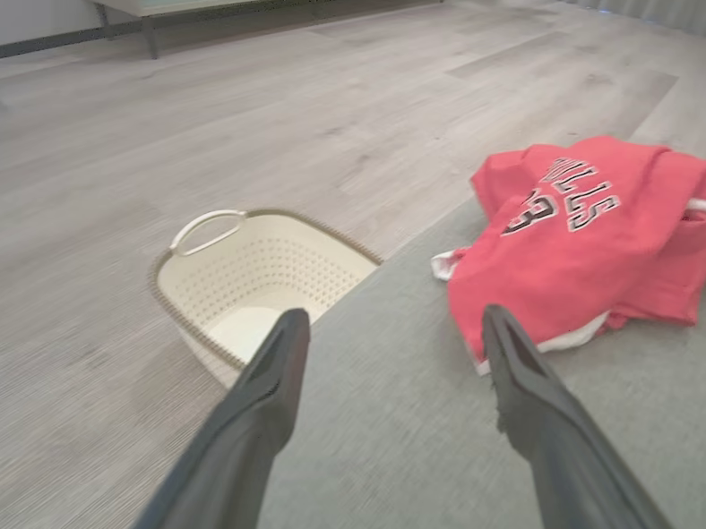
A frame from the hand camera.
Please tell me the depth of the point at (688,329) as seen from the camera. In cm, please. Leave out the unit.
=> 20.8
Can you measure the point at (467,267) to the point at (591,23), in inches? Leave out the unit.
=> 127.2
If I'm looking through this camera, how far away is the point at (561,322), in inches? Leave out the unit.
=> 7.4
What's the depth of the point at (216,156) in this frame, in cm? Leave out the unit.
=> 111.0
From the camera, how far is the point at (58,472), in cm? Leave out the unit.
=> 52.2
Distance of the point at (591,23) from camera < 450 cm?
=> yes
